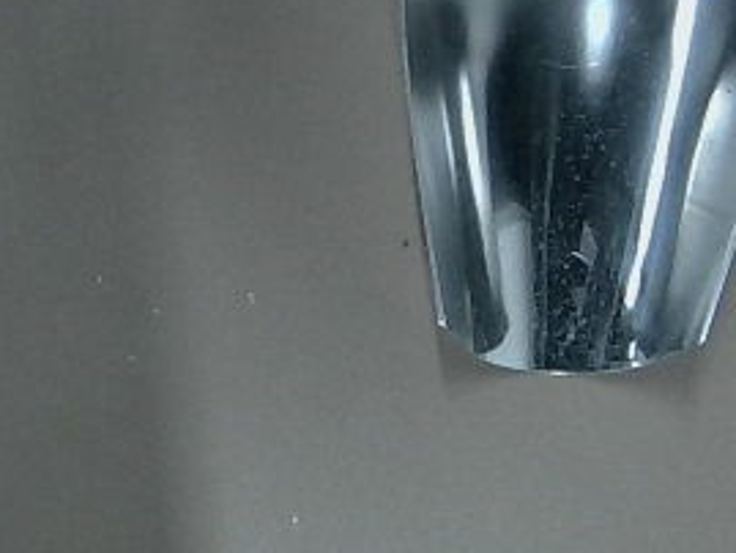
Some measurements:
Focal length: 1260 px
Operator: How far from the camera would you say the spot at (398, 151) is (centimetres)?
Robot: About 35 cm.
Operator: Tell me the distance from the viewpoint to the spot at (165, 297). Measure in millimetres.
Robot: About 352 mm.
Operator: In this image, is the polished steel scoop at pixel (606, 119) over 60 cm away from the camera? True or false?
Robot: False.
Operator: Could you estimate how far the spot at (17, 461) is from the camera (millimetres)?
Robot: About 351 mm.
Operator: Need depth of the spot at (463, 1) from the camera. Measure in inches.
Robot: About 13 in.
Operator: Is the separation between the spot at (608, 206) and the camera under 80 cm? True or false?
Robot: True.
